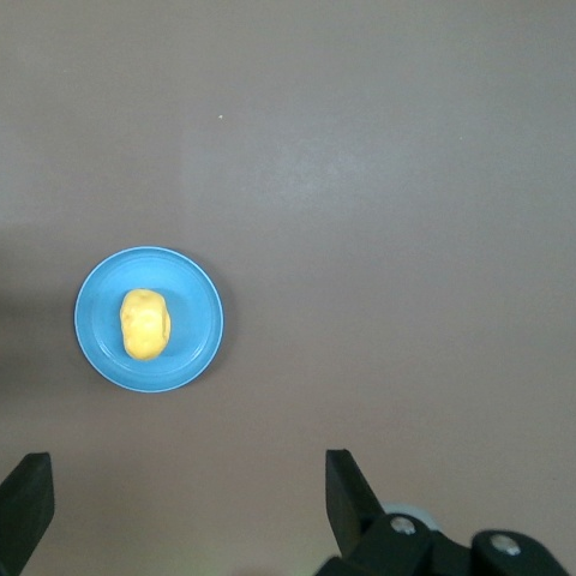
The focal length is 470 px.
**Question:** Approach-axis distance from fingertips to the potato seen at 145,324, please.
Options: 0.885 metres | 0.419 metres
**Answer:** 0.419 metres

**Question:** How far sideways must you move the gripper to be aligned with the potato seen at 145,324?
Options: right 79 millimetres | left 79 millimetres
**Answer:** left 79 millimetres

